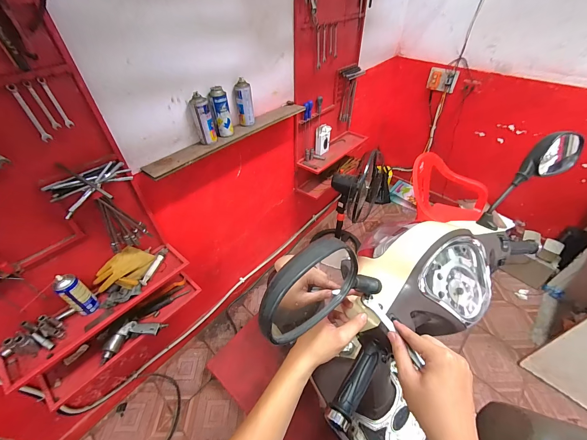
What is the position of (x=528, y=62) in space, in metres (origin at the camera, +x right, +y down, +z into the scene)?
(1.325, -0.887, 1.502)

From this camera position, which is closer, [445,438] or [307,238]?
[445,438]

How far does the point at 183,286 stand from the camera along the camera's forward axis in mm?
1176

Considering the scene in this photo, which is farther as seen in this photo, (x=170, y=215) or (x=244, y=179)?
(x=244, y=179)

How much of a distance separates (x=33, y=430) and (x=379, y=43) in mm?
2685

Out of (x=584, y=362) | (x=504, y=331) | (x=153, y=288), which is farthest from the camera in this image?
(x=504, y=331)

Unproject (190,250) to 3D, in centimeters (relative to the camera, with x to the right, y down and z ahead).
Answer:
(-46.8, 13.7, 121.4)

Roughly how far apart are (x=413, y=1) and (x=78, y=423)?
2.850m

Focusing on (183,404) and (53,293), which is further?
(183,404)

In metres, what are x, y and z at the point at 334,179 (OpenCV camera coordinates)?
(0.236, -0.231, 1.538)

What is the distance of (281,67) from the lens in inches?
46.65

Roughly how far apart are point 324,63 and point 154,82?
881mm

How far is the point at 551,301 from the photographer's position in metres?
1.583

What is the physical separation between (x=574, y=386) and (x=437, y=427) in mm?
1553

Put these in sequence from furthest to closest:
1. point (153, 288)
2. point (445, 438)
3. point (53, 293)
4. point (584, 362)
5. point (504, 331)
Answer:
point (504, 331) → point (584, 362) → point (153, 288) → point (53, 293) → point (445, 438)

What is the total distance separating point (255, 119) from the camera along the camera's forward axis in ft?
3.705

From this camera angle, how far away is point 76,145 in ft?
2.350

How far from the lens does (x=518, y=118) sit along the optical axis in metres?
1.632

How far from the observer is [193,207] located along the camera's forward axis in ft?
3.739

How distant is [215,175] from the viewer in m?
1.166

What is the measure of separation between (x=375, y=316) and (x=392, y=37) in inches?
81.16

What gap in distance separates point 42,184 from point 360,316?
84.2 cm

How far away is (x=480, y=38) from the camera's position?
157.8 cm
